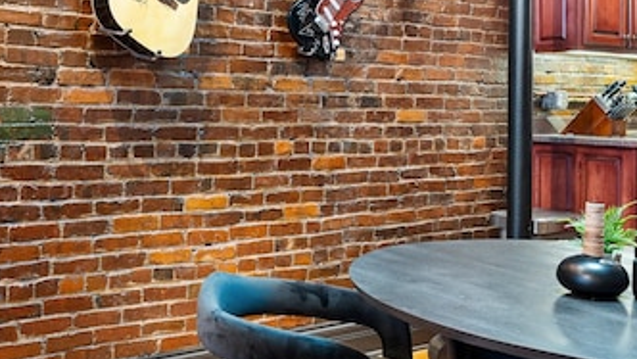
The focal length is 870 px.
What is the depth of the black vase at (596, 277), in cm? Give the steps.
Edges: (555, 274), (629, 281)
True size ≈ 16.5 cm
Size in pixels = √((629 − 555)² + (281 − 274)²) = 74 px
Depth = focal length × true size ÷ size in pixels = 870 × 16.5 ÷ 74 = 194.0 cm
